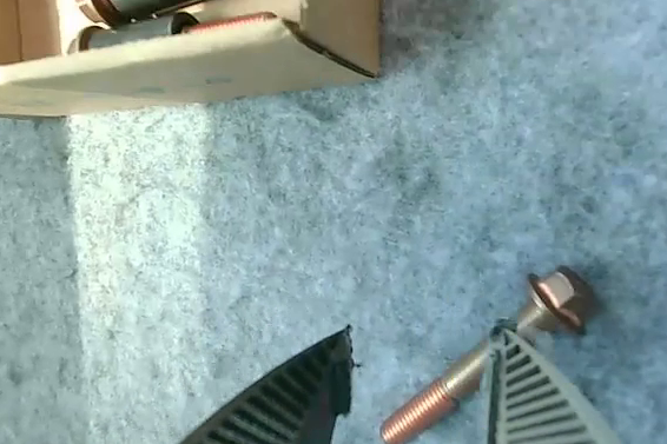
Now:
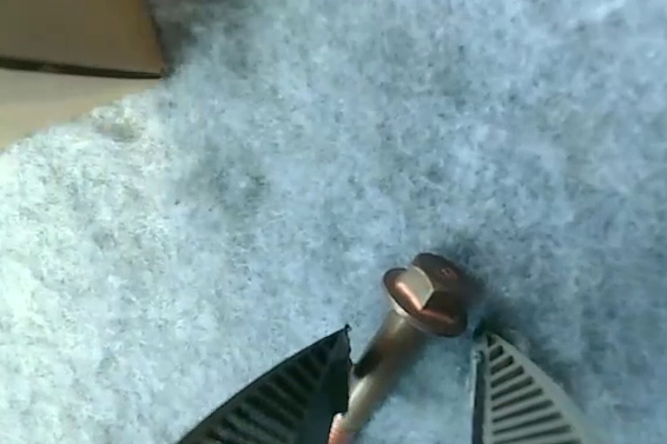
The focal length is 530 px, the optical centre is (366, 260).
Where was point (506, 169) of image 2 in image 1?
[652, 214]
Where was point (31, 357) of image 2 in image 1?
[173, 281]
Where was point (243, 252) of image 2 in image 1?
[398, 233]
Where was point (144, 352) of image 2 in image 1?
[280, 298]
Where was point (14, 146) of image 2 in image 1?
[221, 104]
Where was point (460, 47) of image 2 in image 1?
[640, 110]
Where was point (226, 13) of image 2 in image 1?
[448, 40]
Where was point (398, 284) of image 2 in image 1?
[541, 284]
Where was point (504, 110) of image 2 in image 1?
[665, 167]
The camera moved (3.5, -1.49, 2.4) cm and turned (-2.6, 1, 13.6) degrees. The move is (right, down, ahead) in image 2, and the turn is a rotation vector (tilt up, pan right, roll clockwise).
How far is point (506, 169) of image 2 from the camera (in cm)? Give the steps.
Match in image 1: (652, 214)
Lens distortion: small
Without the rotation = (652, 214) rotated by (2.6, -1, -13.6) degrees = (621, 125)
Disparity in x = 621 - 506 = 115 px
Pixels from centre = 621 - 366 = 255 px
Depth = (focal length · move right - pixels from centre · move ahead) / disparity = (530 · 3.5 - 255 · 2.4) / 115 = (1855 - 612) / 115 = 1243 / 115 = 10.8 cm
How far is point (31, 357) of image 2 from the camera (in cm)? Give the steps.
Match in image 1: (173, 281)
Lens distortion: small
Without the rotation = (173, 281) rotated by (2.6, -1, -13.6) degrees = (171, 303)
Disparity in x = 171 - 31 = 140 px
Pixels from centre = 171 - 366 = -195 px
Depth = (focal length · move right - pixels from centre · move ahead) / disparity = (530 · 3.5 - (-195) · 2.4) / 140 = (1855 - (-468)) / 140 = 2323 / 140 = 16.6 cm
